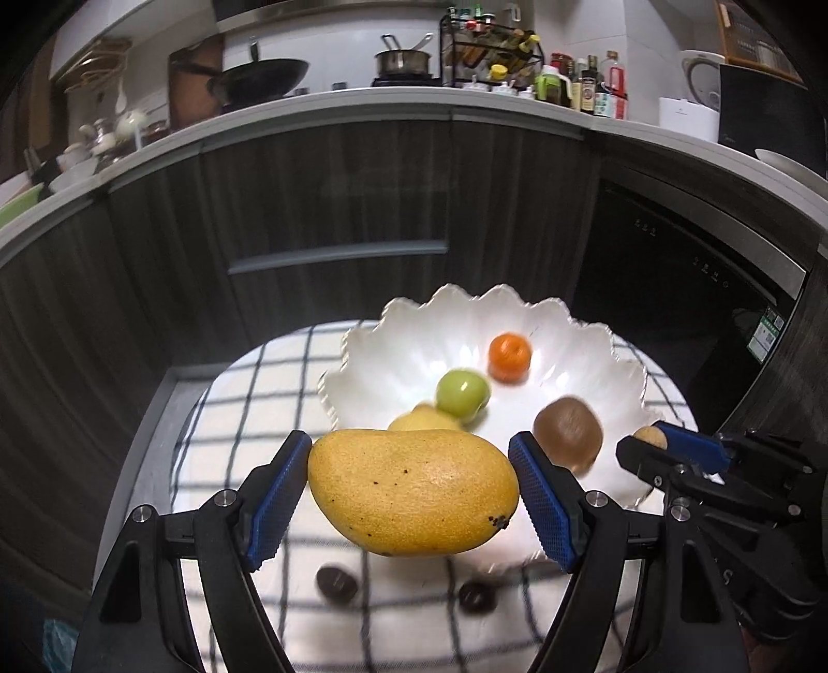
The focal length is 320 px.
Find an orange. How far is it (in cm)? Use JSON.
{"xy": [510, 351], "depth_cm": 30.4}
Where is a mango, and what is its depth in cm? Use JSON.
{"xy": [398, 492], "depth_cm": 9.3}
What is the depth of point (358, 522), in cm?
9.0
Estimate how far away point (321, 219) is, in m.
0.705
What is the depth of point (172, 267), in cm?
69.8
